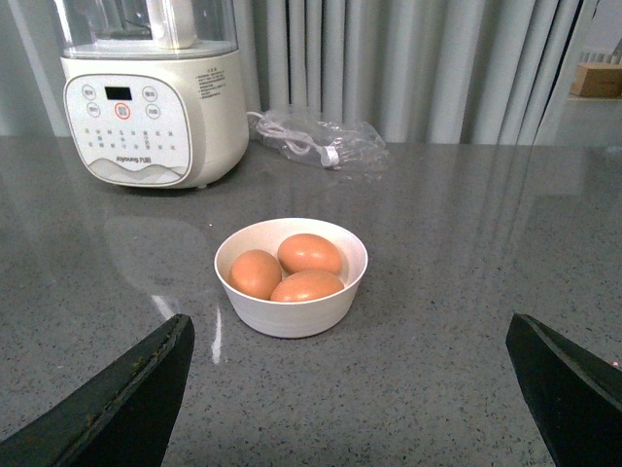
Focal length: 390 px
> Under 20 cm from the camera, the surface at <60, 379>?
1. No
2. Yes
1
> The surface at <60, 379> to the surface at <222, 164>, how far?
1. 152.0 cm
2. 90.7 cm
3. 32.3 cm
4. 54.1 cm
3
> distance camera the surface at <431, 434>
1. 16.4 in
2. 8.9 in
2
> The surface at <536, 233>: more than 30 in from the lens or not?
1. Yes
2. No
2
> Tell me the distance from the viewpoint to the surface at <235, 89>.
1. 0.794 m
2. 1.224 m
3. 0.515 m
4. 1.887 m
3
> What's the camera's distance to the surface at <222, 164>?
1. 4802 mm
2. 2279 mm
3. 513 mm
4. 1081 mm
3
